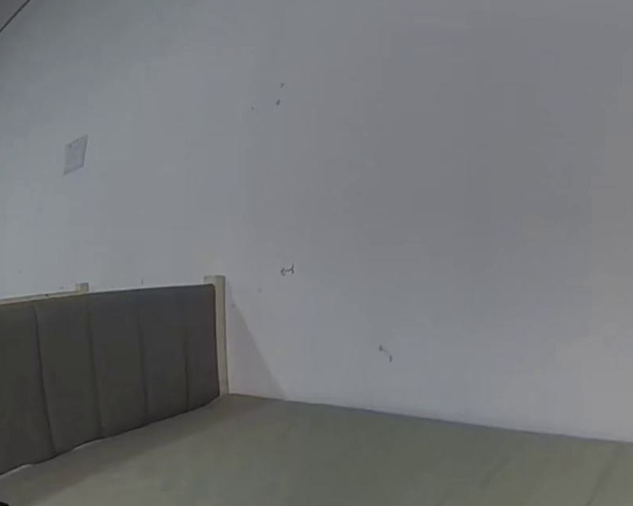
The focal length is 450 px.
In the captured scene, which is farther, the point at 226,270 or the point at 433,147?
the point at 226,270

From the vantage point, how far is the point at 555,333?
0.979 meters

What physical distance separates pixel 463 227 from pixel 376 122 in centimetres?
40.5

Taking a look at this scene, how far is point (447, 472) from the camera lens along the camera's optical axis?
2.476 ft

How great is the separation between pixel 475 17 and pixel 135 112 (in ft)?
4.509

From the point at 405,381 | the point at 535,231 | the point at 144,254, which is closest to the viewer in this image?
the point at 535,231

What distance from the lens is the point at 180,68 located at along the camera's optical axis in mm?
1765

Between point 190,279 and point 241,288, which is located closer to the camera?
point 241,288

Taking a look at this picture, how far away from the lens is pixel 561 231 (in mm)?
997

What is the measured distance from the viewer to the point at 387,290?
1227mm

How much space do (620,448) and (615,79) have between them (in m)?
0.939

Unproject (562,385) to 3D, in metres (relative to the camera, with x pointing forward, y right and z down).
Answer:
(0.956, 0.593, 0.309)

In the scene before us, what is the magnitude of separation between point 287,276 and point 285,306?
8.9cm

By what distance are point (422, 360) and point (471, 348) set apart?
139 mm

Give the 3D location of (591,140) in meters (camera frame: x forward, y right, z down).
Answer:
(0.978, 0.635, -0.320)

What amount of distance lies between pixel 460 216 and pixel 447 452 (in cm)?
59.6

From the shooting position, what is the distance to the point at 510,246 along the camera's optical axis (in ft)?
3.480

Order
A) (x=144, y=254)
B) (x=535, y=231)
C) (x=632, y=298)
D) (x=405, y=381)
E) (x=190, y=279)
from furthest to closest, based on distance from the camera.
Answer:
(x=144, y=254) > (x=190, y=279) > (x=405, y=381) > (x=535, y=231) > (x=632, y=298)

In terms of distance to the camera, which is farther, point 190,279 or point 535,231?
point 190,279

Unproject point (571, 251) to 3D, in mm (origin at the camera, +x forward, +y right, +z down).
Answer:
(979, 600, -30)

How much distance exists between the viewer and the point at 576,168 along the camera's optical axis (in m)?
0.991

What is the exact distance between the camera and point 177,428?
43.95 inches

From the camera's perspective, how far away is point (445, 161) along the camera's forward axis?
117.0 cm
